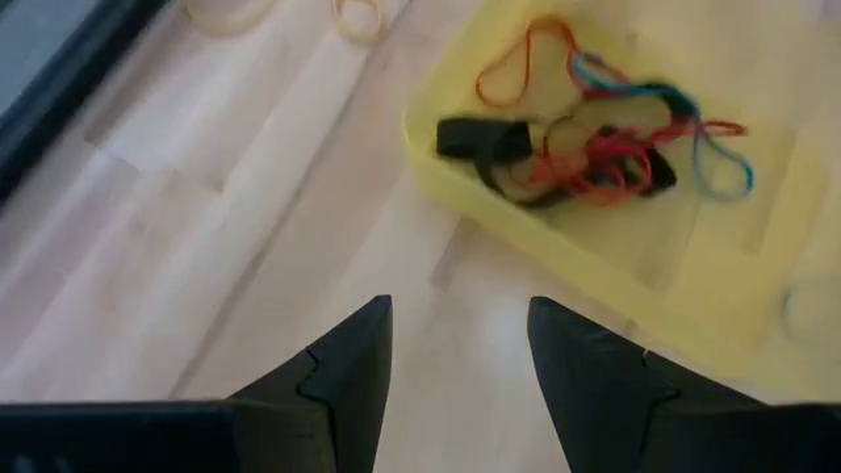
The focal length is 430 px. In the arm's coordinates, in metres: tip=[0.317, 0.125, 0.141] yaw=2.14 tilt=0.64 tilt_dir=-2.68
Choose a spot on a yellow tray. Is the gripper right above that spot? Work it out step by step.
Yellow tray: pixel (685, 258)
Going straight down, the gripper lands at: (424, 342)
Offset right in the picture ≈ 0.159 m
Offset up in the picture ≈ 0.050 m
Picture right, in the arm's axes = (cos(yaw), sin(yaw)) = (cos(2.14), sin(2.14)) = (-0.539, 0.842)
Picture up, in the arm's axes = (-sin(yaw), cos(yaw)) = (-0.842, -0.539)
Move = offset right · picture right + offset up · picture up = 0.159 · (-0.539, 0.842) + 0.050 · (-0.842, -0.539) = (-0.128, 0.107) m
Goal = tip + move = (0.317, 0.125) + (-0.128, 0.107) = (0.189, 0.232) m
Length of the move = √((-0.128)² + 0.107²) = 0.167 m
Lined up (within 0.02 m)? 0.167 ≥ 0.02, so no
